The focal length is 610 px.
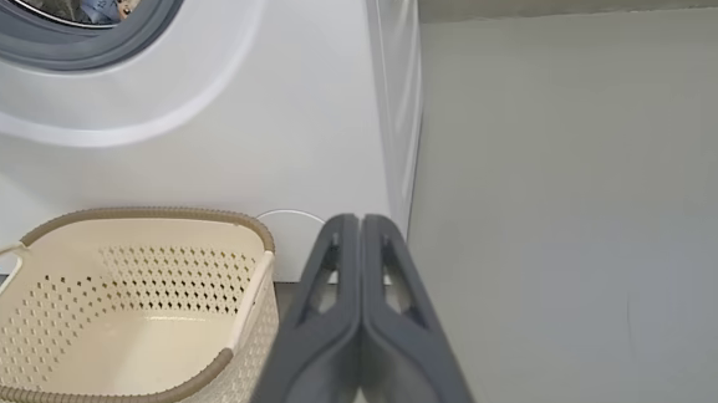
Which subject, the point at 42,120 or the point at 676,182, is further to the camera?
the point at 676,182

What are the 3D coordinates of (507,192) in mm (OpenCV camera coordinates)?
(185, -13, 788)

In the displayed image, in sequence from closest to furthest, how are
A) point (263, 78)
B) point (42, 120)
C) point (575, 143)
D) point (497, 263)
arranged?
point (263, 78) → point (42, 120) → point (497, 263) → point (575, 143)

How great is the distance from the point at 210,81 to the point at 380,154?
0.164 metres

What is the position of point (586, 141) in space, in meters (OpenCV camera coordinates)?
(0.312, -0.084, 0.853)

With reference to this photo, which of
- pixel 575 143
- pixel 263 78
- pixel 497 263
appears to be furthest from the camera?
pixel 575 143

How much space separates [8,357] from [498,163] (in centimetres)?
60.6

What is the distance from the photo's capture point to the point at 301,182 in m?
0.581

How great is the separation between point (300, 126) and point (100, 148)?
0.209 meters

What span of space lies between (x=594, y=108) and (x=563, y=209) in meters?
0.247

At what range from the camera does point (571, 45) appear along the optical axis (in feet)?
3.601

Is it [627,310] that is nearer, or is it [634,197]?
[627,310]

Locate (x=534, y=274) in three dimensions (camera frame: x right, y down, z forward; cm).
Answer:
(18.4, 7.5, 67.2)

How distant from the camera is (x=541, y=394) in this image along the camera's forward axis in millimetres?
563

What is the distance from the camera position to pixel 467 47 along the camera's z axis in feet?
3.732

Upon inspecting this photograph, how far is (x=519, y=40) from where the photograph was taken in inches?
44.44

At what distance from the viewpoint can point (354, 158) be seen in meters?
0.552

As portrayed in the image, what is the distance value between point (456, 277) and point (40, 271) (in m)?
0.430

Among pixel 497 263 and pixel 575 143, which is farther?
pixel 575 143

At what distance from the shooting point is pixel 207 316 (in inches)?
26.74

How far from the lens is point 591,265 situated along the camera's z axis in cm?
67.1

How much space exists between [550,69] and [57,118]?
0.776 m

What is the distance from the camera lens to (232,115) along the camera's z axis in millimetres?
541
